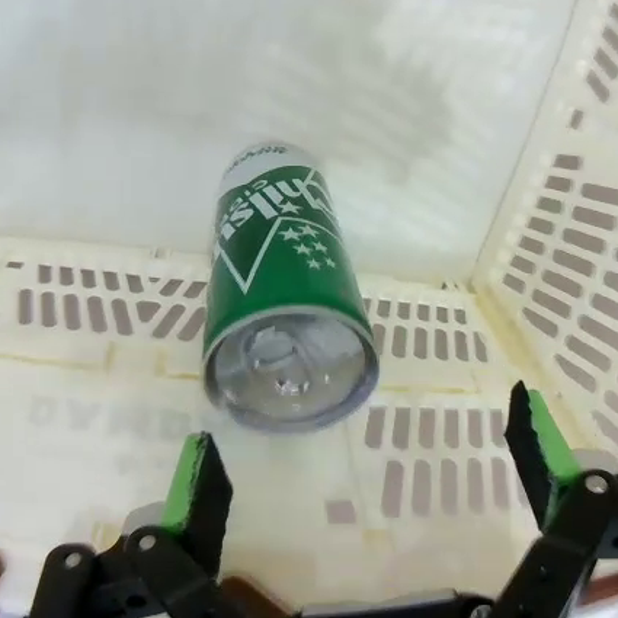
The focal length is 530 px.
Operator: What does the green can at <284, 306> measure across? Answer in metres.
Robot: roughly 0.049 m
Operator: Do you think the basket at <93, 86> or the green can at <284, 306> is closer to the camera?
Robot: the green can
